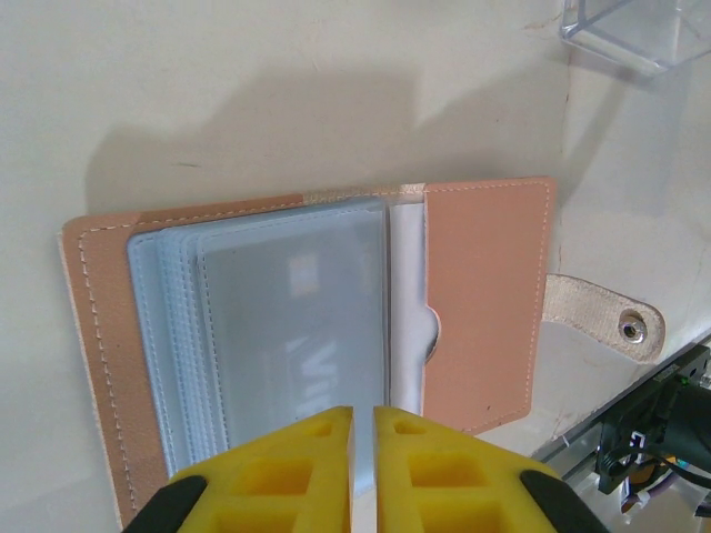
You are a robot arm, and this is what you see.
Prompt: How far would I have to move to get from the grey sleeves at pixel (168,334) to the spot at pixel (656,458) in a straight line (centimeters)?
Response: 41

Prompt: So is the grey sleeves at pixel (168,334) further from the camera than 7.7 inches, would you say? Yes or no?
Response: No.

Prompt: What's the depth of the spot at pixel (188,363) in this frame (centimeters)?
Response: 10

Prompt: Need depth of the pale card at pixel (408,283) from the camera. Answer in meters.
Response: 0.14

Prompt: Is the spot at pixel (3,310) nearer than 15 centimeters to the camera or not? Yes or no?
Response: Yes.

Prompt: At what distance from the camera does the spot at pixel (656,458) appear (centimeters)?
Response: 36

